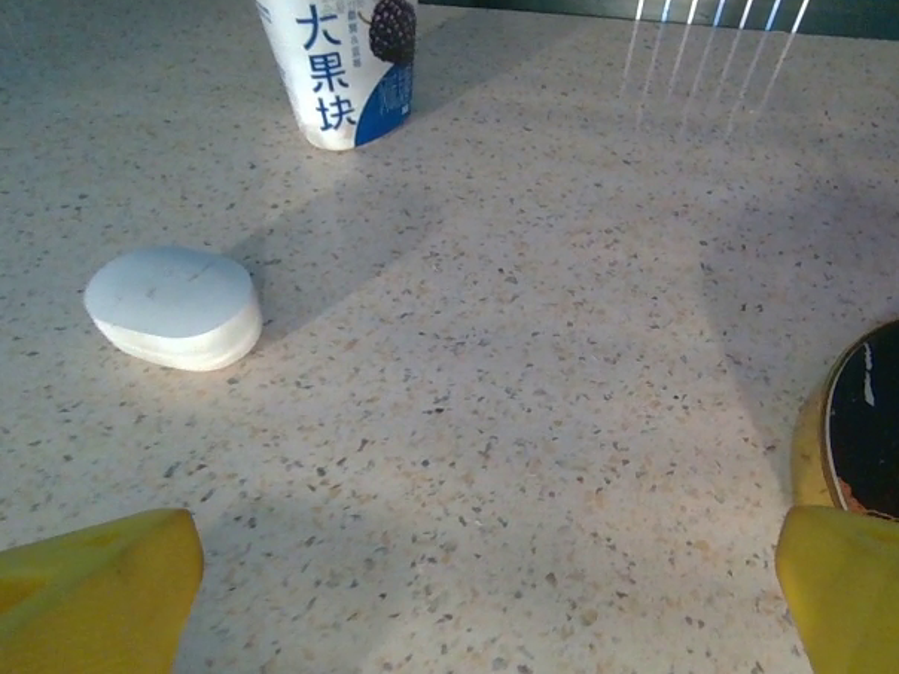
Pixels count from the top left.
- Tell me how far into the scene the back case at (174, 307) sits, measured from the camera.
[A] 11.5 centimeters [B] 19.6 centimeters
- [B]
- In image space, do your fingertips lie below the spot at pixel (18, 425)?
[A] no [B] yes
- [B]
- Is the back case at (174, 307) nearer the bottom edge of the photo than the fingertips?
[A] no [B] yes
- [A]
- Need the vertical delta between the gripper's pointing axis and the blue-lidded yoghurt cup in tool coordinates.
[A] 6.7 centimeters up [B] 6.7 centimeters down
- [A]
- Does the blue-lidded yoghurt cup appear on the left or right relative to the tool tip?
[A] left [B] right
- [A]
